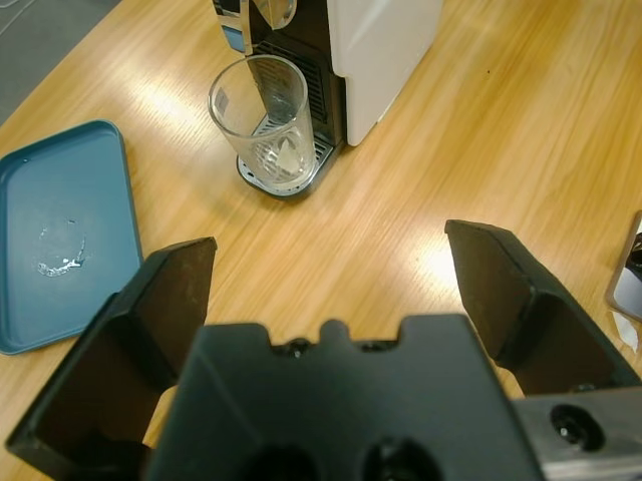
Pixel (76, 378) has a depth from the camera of 6.0 cm.
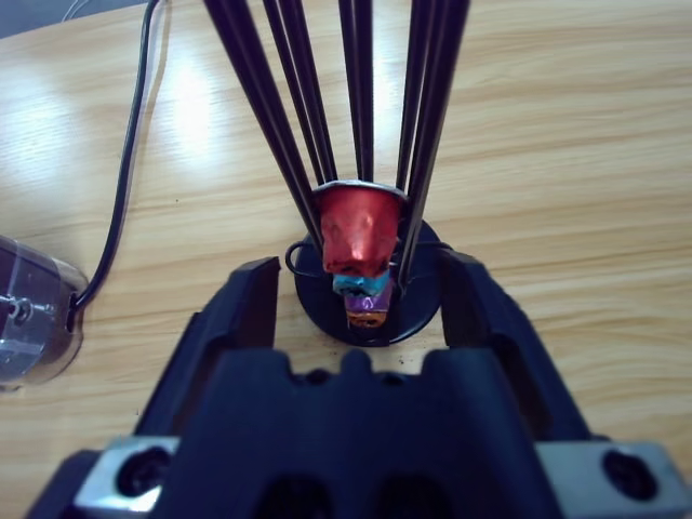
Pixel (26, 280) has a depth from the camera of 19.9 cm.
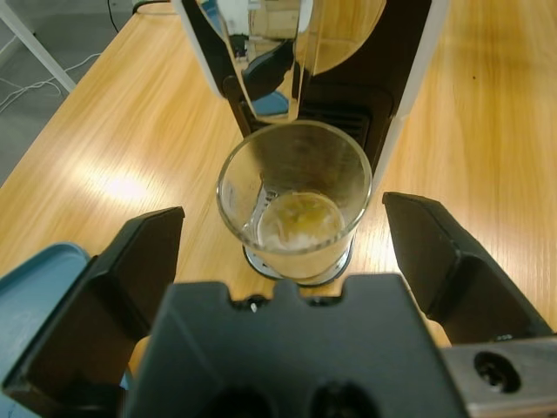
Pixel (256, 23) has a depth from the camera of 7.0 cm.
